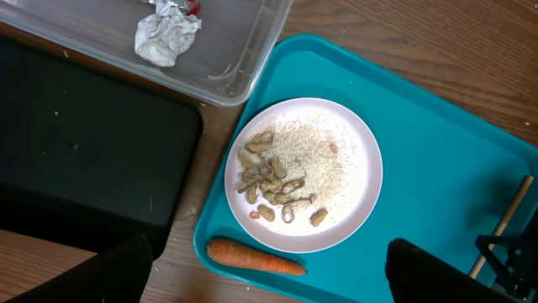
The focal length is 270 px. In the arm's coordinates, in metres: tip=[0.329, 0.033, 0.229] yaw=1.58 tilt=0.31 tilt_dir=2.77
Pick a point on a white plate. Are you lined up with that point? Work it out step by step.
White plate: pixel (305, 238)
Spot straight below the gripper: (246, 150)
Error right in the image ≈ 0.073 m
Error up in the image ≈ -0.114 m
Image right, in the arm's axes = (cos(yaw), sin(yaw)) = (cos(1.58), sin(1.58)) = (-0.009, 1.000)
Image up, in the arm's axes = (-sin(yaw), cos(yaw)) = (-1.000, -0.009)
Move = error right × image right + error up × image up = 0.073 × (-0.009, 1.000) + (-0.114) × (-1.000, -0.009) = (0.113, 0.074) m
New position = tip + move = (0.329, 0.033) + (0.113, 0.074) = (0.442, 0.107) m
Length of the move = √(0.113² + 0.074²) = 0.135 m
Lined up (within 0.02 m)? 0.135 ≥ 0.02, so no
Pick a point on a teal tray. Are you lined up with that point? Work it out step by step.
Teal tray: pixel (458, 163)
Spot straight below the gripper: (246, 150)
Error right in the image ≈ 0.279 m
Error up in the image ≈ -0.023 m
Image right, in the arm's axes = (cos(yaw), sin(yaw)) = (cos(1.58), sin(1.58)) = (-0.009, 1.000)
Image up, in the arm's axes = (-sin(yaw), cos(yaw)) = (-1.000, -0.009)
Move = error right × image right + error up × image up = 0.279 × (-0.009, 1.000) + (-0.023) × (-1.000, -0.009) = (0.020, 0.279) m
New position = tip + move = (0.329, 0.033) + (0.020, 0.279) = (0.349, 0.312) m
Length of the move = √(0.020² + 0.279²) = 0.280 m
Lined up (within 0.02 m)? 0.280 ≥ 0.02, so no
